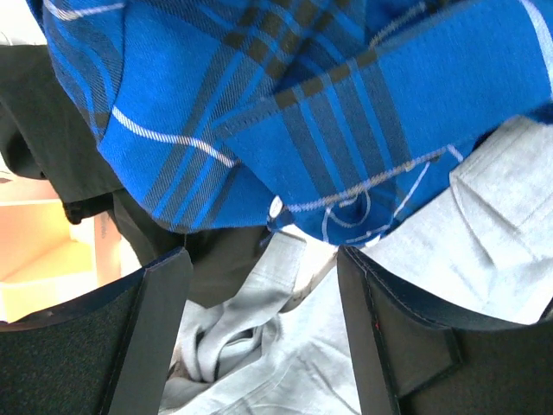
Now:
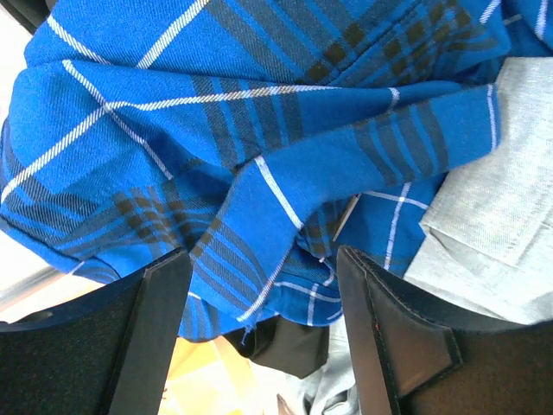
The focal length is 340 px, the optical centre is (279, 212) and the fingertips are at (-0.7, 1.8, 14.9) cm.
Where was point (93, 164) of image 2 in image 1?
out of view
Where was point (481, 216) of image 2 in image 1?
[511, 183]
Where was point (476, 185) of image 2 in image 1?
[514, 155]
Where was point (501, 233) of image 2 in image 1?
[523, 203]
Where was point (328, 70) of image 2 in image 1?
out of view
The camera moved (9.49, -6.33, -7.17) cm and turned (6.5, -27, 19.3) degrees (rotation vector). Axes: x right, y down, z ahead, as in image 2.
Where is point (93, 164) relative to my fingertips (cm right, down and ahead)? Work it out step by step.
In image 1: out of view, so can't triangulate
Estimated depth ≈ 14.4 cm
Right of the camera = (x - centre x) * depth / focal length = (93 - 279) * 14.4 / 340 = -7.9 cm
Down from the camera = (y - centre y) * depth / focal length = (164 - 212) * 14.4 / 340 = -2.0 cm
From the fingertips = (right, down, depth) - fingertips = (-7.9, -2.0, 14.4) - (-0.7, 1.8, 14.9) = (-7.2, -3.8, -0.5) cm
Between the fingers? no
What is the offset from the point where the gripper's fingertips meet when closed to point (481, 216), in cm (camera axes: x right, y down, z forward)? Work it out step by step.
In image 1: (511, 183)
Lens distortion: small
With the camera's turn undone = (511, 183) rotated by (-6.5, 27, -19.3) degrees = (841, 54)
Disparity in x = 841 - 481 = 360 px
Pixels from centre = 841 - 279 = 562 px
Depth = (focal length * move right - pixels from centre * move ahead) / disparity = (340 * 9.49 - 562 * (-7.17)) / 360 = (3226.6 - (-4029.54)) / 360 = 7256.14 / 360 = 20.2 cm
Right of the camera = (x - centre x) * depth / focal length = (481 - 279) * 20.2 / 340 = 12.0 cm
Down from the camera = (y - centre y) * depth / focal length = (216 - 212) * 20.2 / 340 = 0.2 cm
From the fingertips = (right, down, depth) - fingertips = (12.0, 0.2, 20.2) - (-0.7, 1.8, 14.9) = (12.7, -1.6, 5.3) cm
Between the fingers? no
